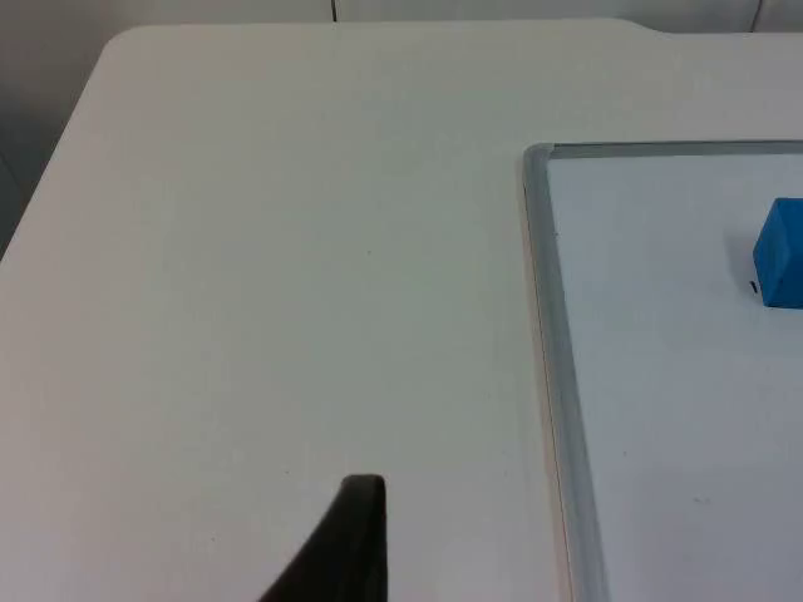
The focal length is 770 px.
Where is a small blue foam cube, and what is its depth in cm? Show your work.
Position in the image: (781, 253)
Opposite edges: (776, 198), (776, 307)
Size in pixels = 307 - 198 = 109 px
Real size ≈ 6.6 cm
Distance = focal length × real size / size in pixels = 770 × 6.6 / 109 = 46.6 cm
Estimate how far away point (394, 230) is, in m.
0.540
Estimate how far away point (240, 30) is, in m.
0.719
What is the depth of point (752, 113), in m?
0.621
